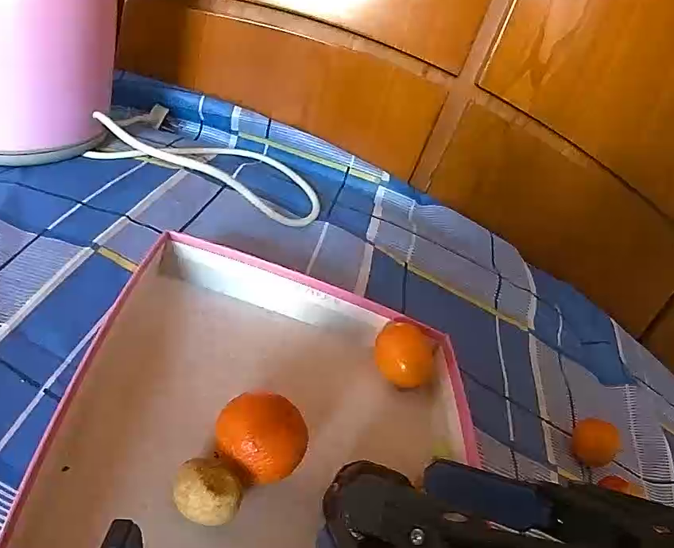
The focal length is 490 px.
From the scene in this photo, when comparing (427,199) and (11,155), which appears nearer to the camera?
(11,155)

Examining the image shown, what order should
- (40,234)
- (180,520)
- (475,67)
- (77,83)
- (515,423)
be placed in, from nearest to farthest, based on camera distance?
(180,520) < (40,234) < (515,423) < (77,83) < (475,67)

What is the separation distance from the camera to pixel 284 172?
0.475 meters

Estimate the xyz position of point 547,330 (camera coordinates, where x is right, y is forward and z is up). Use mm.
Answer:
(210, 454, -43)

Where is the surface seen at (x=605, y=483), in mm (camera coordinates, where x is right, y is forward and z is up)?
(204, 296, -132)

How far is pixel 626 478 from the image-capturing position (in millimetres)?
345

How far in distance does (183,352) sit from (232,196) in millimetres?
203

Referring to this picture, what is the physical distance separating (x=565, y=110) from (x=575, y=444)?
0.356 meters

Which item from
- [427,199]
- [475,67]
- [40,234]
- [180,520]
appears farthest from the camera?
[427,199]

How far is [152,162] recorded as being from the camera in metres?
0.417

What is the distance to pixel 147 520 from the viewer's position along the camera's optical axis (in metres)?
0.159

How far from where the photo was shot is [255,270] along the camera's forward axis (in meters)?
0.289

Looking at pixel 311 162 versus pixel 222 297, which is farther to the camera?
pixel 311 162

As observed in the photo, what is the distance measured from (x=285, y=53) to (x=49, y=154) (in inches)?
10.55

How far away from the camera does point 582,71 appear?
1.521 feet

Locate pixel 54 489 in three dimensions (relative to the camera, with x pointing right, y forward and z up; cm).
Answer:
(-10.5, 14.7, -7.7)

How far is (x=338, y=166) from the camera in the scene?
0.542 m

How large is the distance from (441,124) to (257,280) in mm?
341

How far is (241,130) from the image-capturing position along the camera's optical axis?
0.527 meters

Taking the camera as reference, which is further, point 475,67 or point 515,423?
point 475,67

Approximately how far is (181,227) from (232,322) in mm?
110

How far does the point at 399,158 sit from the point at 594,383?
0.312 metres

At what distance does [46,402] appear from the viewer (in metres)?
0.186
